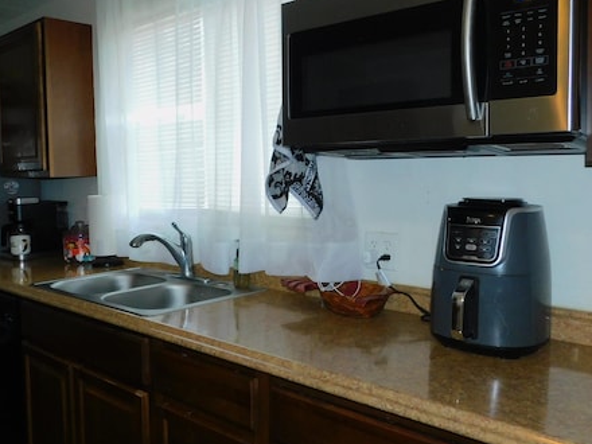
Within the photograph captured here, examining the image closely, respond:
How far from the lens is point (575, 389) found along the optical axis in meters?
1.11

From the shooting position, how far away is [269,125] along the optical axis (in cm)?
188

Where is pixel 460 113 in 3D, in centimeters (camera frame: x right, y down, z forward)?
(34, -22, 112)

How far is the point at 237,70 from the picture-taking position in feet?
6.53

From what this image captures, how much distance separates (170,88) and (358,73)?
1224 mm

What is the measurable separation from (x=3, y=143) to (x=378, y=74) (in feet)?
8.03

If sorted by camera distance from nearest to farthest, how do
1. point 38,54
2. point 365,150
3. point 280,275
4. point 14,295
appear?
1. point 365,150
2. point 280,275
3. point 14,295
4. point 38,54

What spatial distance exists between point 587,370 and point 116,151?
2.07m

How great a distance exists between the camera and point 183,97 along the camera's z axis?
7.23 ft

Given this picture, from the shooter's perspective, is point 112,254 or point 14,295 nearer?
point 14,295

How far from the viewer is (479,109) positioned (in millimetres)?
1095

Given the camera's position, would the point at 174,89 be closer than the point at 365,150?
No

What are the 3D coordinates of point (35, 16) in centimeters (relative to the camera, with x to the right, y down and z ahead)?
(-165, -130, 332)

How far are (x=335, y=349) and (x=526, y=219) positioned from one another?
21.3 inches

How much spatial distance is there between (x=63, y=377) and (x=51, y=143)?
1.24 metres

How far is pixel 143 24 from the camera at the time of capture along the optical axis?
238cm

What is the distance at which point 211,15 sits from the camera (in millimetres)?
2049

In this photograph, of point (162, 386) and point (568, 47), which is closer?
point (568, 47)

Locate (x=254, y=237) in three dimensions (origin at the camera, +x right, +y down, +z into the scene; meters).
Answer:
(-0.15, 0.05, 1.91)

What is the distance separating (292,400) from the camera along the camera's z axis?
1.27 meters

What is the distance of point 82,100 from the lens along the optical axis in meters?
2.78

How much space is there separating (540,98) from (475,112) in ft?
0.39

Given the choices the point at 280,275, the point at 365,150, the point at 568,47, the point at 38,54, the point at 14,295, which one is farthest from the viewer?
the point at 38,54
